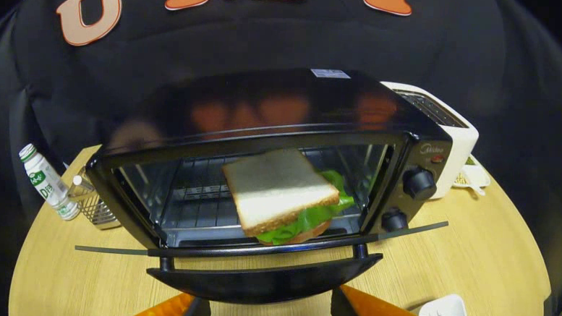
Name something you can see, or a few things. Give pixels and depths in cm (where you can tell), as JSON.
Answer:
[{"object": "table", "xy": [476, 257]}, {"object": "oven", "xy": [267, 165], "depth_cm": 26.3}, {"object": "sandwich", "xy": [284, 196], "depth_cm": 22.4}]

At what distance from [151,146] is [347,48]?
589 millimetres

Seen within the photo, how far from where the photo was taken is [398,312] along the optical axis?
85 millimetres

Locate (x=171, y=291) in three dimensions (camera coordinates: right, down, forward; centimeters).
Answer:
(-13.5, 18.3, 22.5)

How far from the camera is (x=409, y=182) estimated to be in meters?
0.199

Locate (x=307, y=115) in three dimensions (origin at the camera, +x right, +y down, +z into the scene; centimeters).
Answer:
(2.1, -4.0, 19.0)

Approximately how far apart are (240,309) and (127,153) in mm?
220

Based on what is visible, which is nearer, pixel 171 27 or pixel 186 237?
pixel 186 237

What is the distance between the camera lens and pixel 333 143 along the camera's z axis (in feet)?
0.567

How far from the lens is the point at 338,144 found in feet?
0.568

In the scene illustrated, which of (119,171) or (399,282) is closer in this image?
(119,171)

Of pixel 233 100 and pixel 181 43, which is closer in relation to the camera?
pixel 233 100

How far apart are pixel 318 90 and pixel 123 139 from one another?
7.83 inches

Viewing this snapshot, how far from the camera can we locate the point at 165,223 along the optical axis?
25.3cm

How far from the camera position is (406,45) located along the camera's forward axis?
54.6cm

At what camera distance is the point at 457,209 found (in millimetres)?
346

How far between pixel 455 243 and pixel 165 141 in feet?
1.376

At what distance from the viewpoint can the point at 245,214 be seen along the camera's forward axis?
0.684 feet
